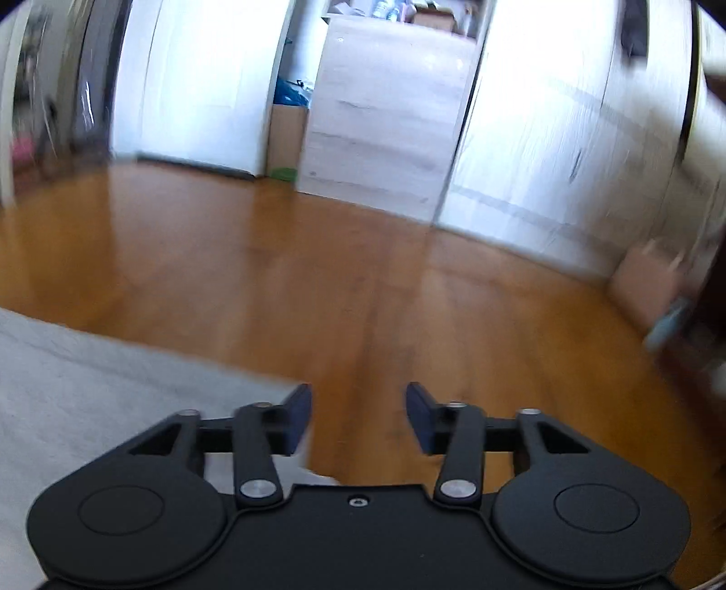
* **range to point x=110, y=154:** 115.5 cm
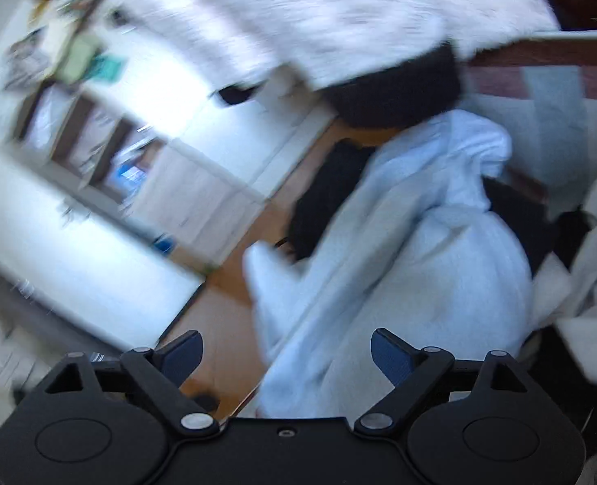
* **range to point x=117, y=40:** 114.2 cm
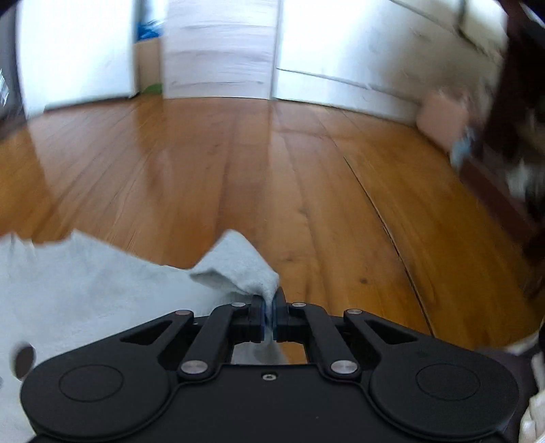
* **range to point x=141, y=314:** 25.2 cm
